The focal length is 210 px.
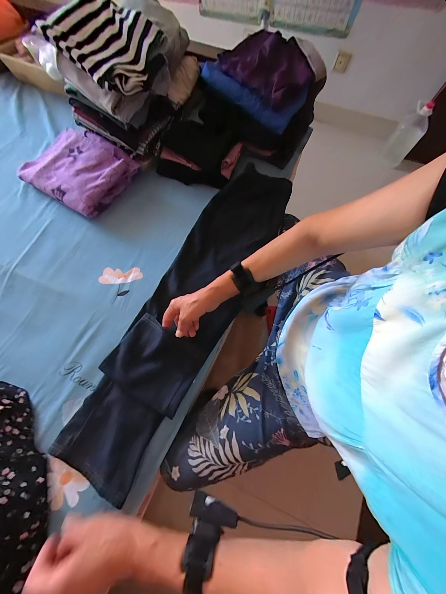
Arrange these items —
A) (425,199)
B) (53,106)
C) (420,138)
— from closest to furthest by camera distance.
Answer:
(425,199) < (53,106) < (420,138)

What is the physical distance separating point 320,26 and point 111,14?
1205 millimetres

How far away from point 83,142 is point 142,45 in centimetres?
30.3

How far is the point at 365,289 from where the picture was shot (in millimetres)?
271

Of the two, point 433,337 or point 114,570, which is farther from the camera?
point 114,570

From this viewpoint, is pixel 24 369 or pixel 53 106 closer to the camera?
pixel 24 369

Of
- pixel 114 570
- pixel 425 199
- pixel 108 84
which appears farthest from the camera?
pixel 108 84

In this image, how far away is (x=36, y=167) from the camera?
625 millimetres

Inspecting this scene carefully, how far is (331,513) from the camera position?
788mm

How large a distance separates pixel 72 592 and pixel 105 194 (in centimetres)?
74.4

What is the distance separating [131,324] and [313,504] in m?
1.003

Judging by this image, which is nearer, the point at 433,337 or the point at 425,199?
the point at 433,337

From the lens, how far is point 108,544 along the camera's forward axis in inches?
9.75

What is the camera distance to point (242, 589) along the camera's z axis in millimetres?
228

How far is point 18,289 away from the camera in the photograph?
0.526 meters

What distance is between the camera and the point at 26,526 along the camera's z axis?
34.6 centimetres

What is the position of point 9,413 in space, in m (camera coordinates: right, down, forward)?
(-0.434, 0.236, 0.419)

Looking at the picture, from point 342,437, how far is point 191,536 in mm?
228

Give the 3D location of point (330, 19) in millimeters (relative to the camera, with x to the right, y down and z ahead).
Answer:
(594, -1533, 1139)

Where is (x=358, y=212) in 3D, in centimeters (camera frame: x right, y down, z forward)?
(17.5, -11.0, 26.7)

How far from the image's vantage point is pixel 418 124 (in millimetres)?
1238

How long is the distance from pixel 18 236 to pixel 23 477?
57.5cm

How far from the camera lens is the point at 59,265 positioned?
0.559m
